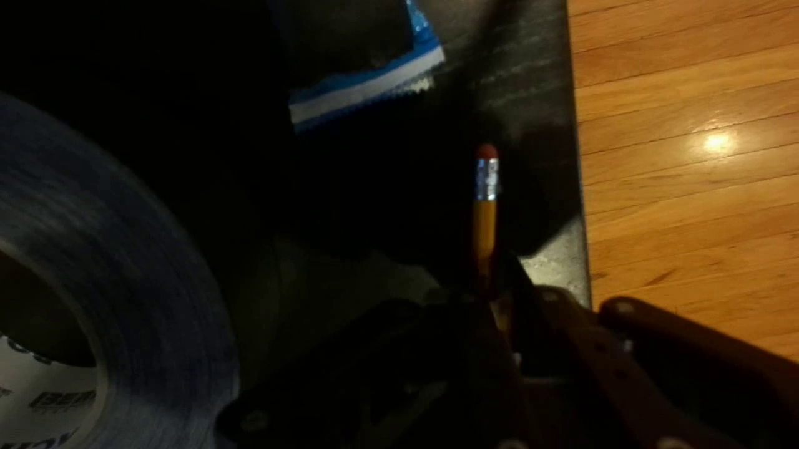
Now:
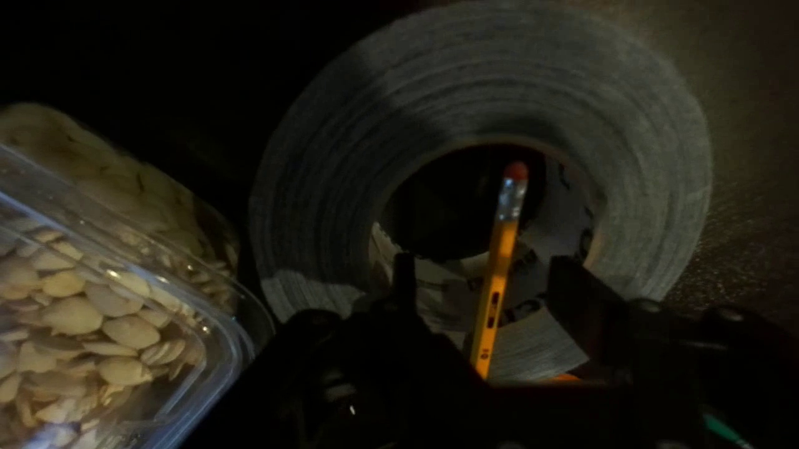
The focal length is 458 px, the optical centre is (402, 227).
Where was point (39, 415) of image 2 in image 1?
out of view
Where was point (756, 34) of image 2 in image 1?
[401, 223]
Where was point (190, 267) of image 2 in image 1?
out of view
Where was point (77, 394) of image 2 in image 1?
out of view
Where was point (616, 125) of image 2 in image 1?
[109, 258]
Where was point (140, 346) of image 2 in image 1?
out of view
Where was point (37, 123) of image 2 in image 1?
out of view
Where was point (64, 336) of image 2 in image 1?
out of view
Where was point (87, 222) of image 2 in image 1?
out of view
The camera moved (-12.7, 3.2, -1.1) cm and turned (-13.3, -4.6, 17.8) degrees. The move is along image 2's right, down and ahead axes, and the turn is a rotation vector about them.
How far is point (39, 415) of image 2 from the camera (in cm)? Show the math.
Match in image 1: out of view, so can't triangulate
Depth ≈ 17.5 cm
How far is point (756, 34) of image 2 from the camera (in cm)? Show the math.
Match in image 1: (401, 223)
Lens distortion: small
Corrected for the turn = (401, 223) rotated by (13.3, 4.6, -17.8) degrees = (420, 111)
Shift in x = 420 − 756 = -336 px
Pixels from centre = 420 − 402 = 18 px
Depth = (focal length × move right − pixels from centre × move ahead) / shift = (458 × (-12.7) − 18 × (-1.1)) / (-336) = (-5816.6 − (-19.8)) / (-336) = -5796.8 / (-336) = 17.3 cm
